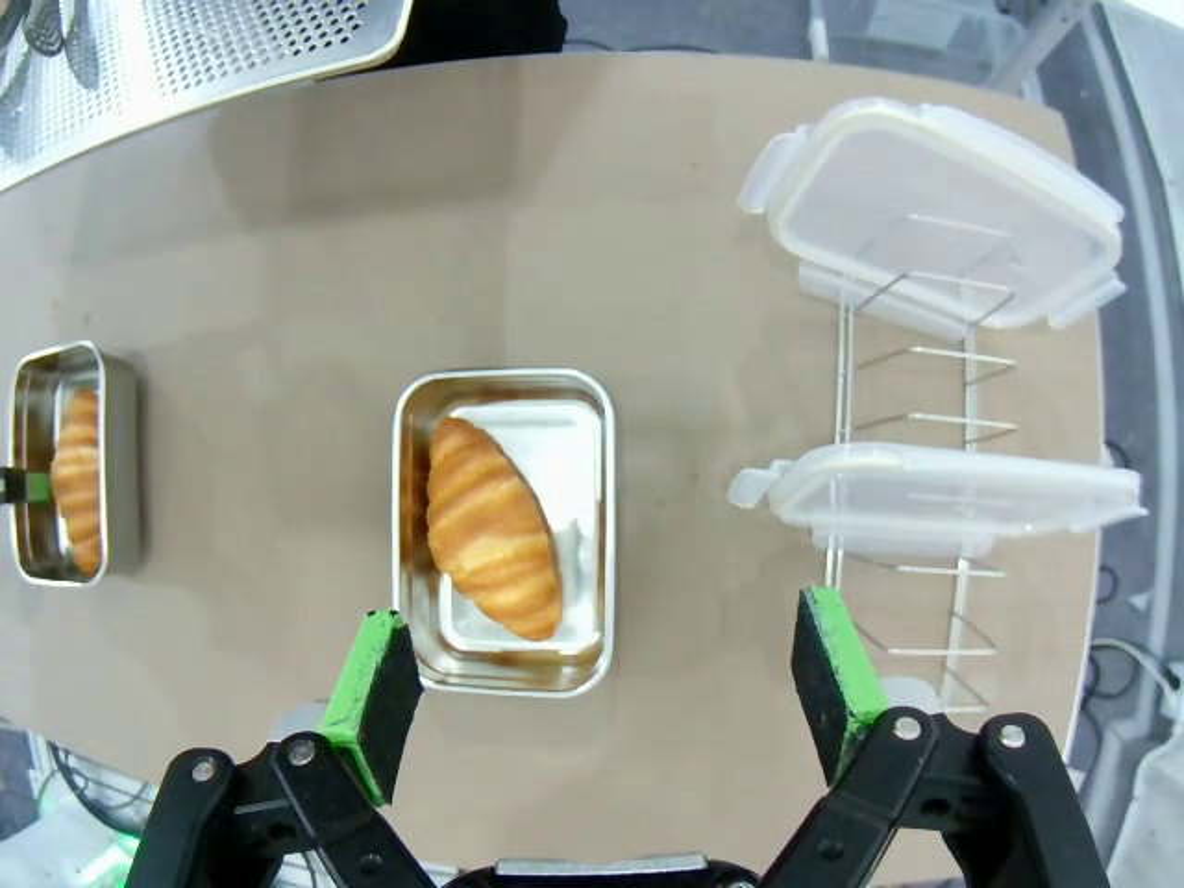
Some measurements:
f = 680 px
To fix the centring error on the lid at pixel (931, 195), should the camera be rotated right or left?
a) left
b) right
b
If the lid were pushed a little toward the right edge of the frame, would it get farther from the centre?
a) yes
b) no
a
